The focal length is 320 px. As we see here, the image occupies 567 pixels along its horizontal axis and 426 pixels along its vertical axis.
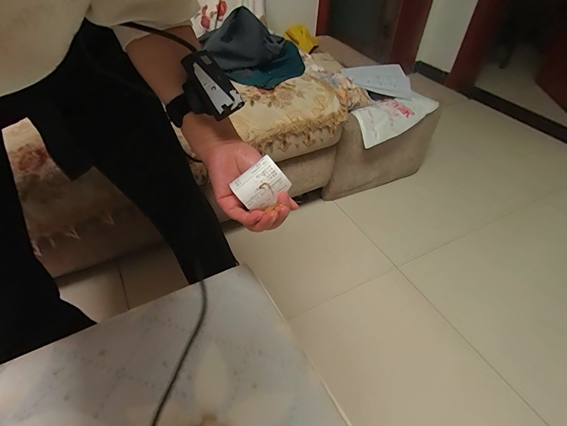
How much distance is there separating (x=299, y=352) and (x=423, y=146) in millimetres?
1173

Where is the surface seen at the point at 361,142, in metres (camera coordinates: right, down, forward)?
(0.277, -0.250, 1.149)

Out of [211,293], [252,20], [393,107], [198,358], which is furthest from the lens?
[393,107]

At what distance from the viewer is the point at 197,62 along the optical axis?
332 mm

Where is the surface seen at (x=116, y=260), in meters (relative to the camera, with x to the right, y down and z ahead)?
(-0.525, 0.149, 1.016)

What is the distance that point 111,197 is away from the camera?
2.494 ft

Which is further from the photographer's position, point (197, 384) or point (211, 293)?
point (211, 293)

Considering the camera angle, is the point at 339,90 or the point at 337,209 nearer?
the point at 339,90

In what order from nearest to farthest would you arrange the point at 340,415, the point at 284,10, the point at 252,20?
the point at 340,415 → the point at 252,20 → the point at 284,10

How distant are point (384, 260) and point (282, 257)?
0.405 meters

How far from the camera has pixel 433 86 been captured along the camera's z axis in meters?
2.507

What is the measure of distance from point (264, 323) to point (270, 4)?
161.3 centimetres

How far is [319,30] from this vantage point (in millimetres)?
1655

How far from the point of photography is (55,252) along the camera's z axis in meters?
0.779

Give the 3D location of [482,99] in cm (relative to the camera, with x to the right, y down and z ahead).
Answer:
(138.4, -78.7, 224.5)

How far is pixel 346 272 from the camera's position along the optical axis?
118.0 cm

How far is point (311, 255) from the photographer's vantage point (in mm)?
1274

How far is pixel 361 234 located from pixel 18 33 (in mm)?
1086

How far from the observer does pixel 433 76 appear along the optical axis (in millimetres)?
2294

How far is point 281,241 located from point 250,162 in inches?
38.63

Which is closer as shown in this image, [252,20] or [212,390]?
[212,390]

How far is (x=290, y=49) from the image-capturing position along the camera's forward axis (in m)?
1.047

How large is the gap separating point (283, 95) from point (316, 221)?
1.774 ft
